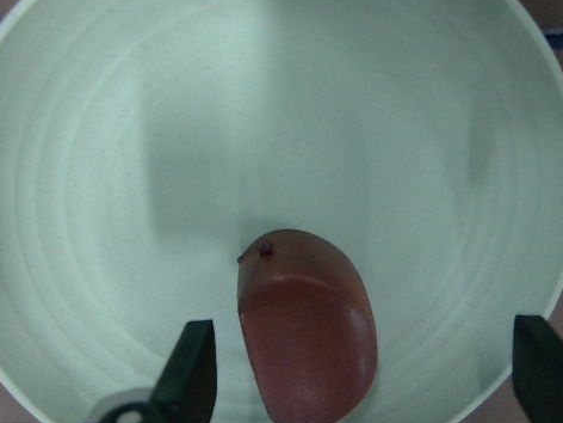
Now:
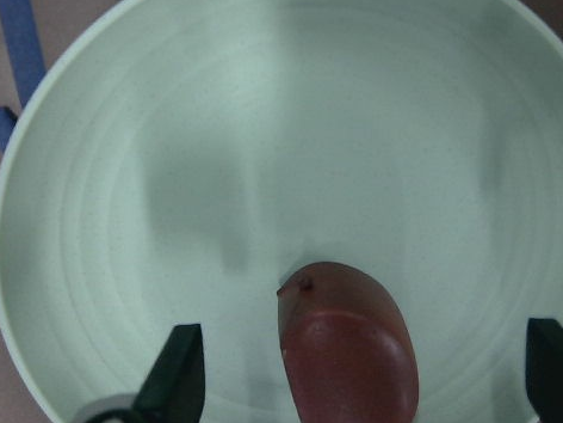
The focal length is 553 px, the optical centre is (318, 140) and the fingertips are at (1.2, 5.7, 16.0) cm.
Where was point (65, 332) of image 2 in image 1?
[19, 297]
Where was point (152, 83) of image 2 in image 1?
[111, 42]
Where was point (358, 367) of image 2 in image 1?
[317, 333]
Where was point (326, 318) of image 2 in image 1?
[285, 284]
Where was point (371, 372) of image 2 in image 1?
[330, 339]
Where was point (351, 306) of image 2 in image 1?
[311, 273]
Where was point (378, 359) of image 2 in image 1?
[337, 327]
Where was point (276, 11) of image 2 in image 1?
out of view
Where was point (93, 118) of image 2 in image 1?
[48, 78]
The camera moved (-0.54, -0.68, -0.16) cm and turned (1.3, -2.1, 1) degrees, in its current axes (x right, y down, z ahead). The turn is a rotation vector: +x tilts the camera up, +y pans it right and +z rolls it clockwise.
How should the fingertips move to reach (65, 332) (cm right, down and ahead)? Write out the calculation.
Match in image 1: (19, 297)
Lens distortion: small
Without the rotation = (19, 297) rotated by (-1.3, 2.1, -1) degrees = (46, 313)
Shift in x = 46 − 65 = -19 px
Pixels from centre = 46 − 318 = -272 px
Depth = (focal length × move right − pixels from centre × move ahead) ÷ shift = (553 × (-0.54) − (-272) × (-0.16)) ÷ (-19) = (-298.62 − 43.52) ÷ (-19) = -342.14 ÷ (-19) = 18.0 cm
Right of the camera = (x − centre x) × depth ÷ focal length = (65 − 318) × 18.0 ÷ 553 = -8.2 cm
Down from the camera = (y − centre y) × depth ÷ focal length = (332 − 140) × 18.0 ÷ 553 = 6.2 cm
Offset = (right, down, depth) − fingertips = (-8.2, 6.2, 18.0) − (1.2, 5.7, 16.0) = (-9.4, 0.5, 2.0) cm
Between the fingers? no
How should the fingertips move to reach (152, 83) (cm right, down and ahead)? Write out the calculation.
Match in image 1: (111, 42)
Lens distortion: small
Without the rotation = (111, 42) rotated by (-1.3, 2.1, -1) degrees = (133, 59)
Shift in y = 59 − 83 = -24 px
Pixels from centre = 59 − 140 = -81 px
Depth = (focal length × move down − pixels from centre × move ahead) ÷ shift = (553 × (-0.68) − (-81) × (-0.16)) ÷ (-24) = (-376.04 − 12.96) ÷ (-24) = -389 ÷ (-24) = 16.2 cm
Right of the camera = (x − centre x) × depth ÷ focal length = (152 − 318) × 16.2 ÷ 553 = -4.9 cm
Down from the camera = (y − centre y) × depth ÷ focal length = (83 − 140) × 16.2 ÷ 553 = -1.7 cm
Offset = (right, down, depth) − fingertips = (-4.9, -1.7, 16.2) − (1.2, 5.7, 16.0) = (-6.1, -7.4, 0.2) cm
Between the fingers? no
